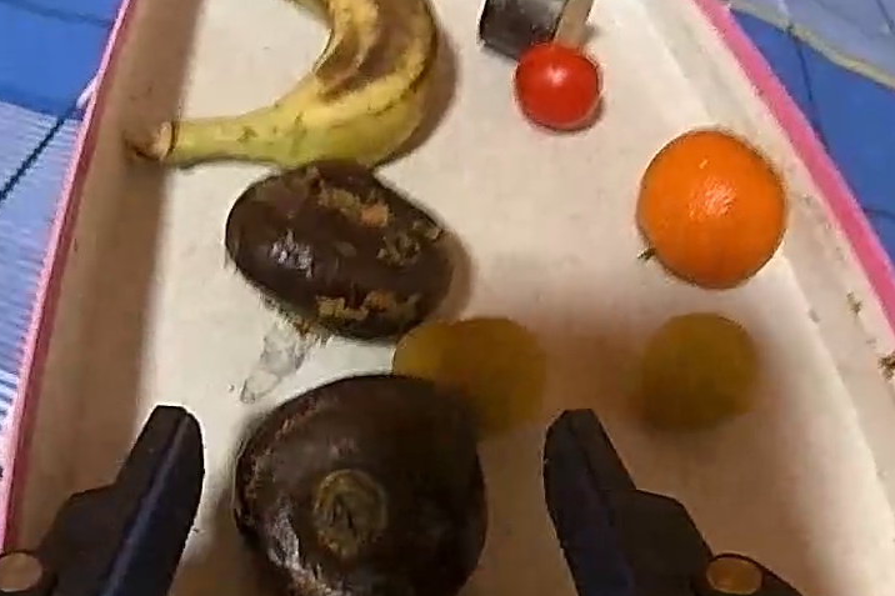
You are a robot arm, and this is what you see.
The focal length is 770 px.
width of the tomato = 2.6 cm
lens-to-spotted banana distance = 20.4 cm
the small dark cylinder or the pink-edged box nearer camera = the pink-edged box
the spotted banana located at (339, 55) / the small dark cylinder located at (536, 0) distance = 6.5 cm
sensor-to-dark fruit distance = 11.5 cm
